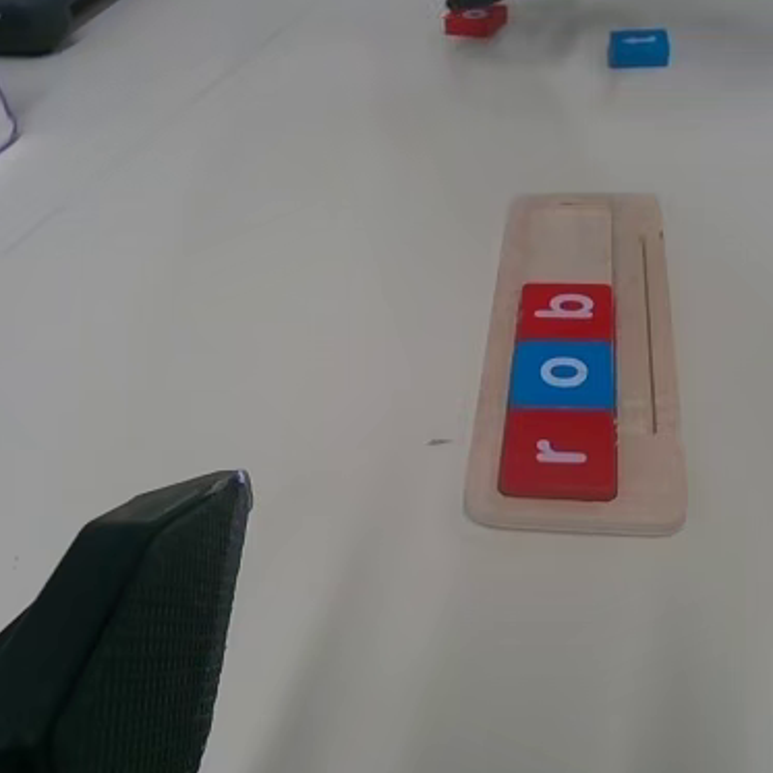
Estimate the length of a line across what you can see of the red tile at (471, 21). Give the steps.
True size ≈ 3.7 cm
Edges: (444, 21), (506, 21)
Apparent size = 506 - 444 = 62 px
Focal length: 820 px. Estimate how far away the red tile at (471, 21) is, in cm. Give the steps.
Distance = focal length × true size / apparent size = 820 × 3.7 / 62 = 48.9 cm
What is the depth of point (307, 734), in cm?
19.1
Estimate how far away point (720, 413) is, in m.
0.247
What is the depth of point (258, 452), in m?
0.255
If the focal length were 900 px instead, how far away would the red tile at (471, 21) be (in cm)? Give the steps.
Distance = focal length × true size / apparent size = 900 × 3.7 / 62 = 53.7 cm
